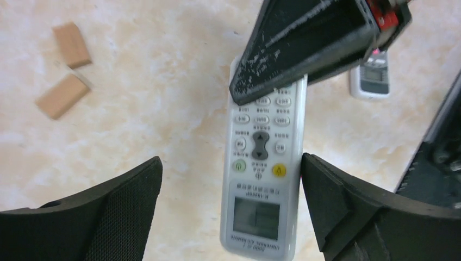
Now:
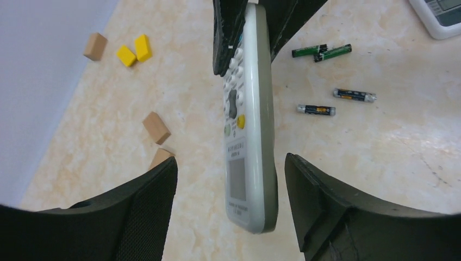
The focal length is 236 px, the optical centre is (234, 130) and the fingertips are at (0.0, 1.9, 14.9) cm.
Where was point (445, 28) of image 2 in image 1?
[361, 91]
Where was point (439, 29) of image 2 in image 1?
[357, 90]
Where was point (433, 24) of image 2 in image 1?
[355, 85]
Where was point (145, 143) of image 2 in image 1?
[47, 57]
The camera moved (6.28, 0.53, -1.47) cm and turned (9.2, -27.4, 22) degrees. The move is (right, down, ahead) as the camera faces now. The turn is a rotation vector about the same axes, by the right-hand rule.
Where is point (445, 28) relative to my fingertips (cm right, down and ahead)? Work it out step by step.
In image 1: (361, 91)
Lens distortion: small
Corrected for the turn = (361, 91) rotated by (-9.2, 27.4, -22) degrees = (529, 27)
Shift in x = 529 - 445 = 84 px
Pixels from centre = 529 - 234 = 295 px
Depth = (focal length * move right - pixels from centre * move ahead) / shift = (236 * 6.28 - 295 * (-1.47)) / 84 = (1482.08 - (-433.65)) / 84 = 1915.73 / 84 = 22.8 cm
Right of the camera ~ 20.7 cm
Down from the camera ~ -9.9 cm
From the fingertips = (right, down, depth) - fingertips = (20.7, -9.9, 22.8) - (0.0, 1.9, 14.9) = (20.7, -11.8, 7.9) cm
Would closing now pinch that exact spot? no
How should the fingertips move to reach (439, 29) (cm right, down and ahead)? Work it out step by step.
In image 1: (357, 90)
Lens distortion: small
Corrected for the turn = (357, 90) rotated by (-9.2, 27.4, -22) degrees = (520, 29)
Shift in x = 520 - 439 = 81 px
Pixels from centre = 520 - 234 = 286 px
Depth = (focal length * move right - pixels from centre * move ahead) / shift = (236 * 6.28 - 286 * (-1.47)) / 81 = (1482.08 - (-420.42)) / 81 = 1902.5 / 81 = 23.5 cm
Right of the camera ~ 20.7 cm
Down from the camera ~ -10.2 cm
From the fingertips = (right, down, depth) - fingertips = (20.7, -10.2, 23.5) - (0.0, 1.9, 14.9) = (20.7, -12.1, 8.6) cm
Would closing now pinch that exact spot? no
